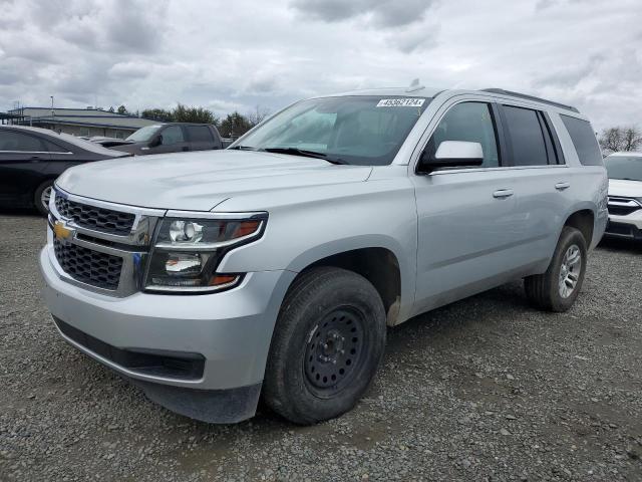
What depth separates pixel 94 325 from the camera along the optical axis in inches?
95.4

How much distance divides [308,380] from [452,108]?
2.06 metres

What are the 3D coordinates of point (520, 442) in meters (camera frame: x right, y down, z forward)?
(1.03, 1.04, 2.80)

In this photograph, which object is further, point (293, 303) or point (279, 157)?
point (279, 157)

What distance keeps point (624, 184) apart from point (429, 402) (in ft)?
24.7

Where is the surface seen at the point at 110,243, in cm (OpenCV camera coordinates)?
(-94, 1, 242)

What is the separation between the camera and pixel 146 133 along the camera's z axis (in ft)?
41.7

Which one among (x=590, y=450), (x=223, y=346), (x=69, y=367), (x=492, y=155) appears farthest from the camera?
(x=492, y=155)

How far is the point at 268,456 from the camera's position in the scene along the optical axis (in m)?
2.56

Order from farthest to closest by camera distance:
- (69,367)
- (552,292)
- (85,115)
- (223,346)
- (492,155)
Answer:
(85,115)
(552,292)
(492,155)
(69,367)
(223,346)

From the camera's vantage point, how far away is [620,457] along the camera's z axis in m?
2.72

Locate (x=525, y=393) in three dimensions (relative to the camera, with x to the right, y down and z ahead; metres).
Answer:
(1.26, 0.94, 3.35)

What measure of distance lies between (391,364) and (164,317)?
74.8 inches

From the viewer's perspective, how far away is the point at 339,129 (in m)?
3.66

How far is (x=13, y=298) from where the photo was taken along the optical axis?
4.62m

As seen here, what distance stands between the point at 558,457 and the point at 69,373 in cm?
278

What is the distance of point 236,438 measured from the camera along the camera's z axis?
270 centimetres

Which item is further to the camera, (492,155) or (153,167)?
(492,155)

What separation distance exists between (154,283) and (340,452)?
3.93 feet

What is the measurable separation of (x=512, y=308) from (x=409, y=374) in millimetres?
1992

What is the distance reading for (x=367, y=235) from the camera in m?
2.80

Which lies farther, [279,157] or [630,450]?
[279,157]

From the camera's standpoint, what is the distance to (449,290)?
354 centimetres
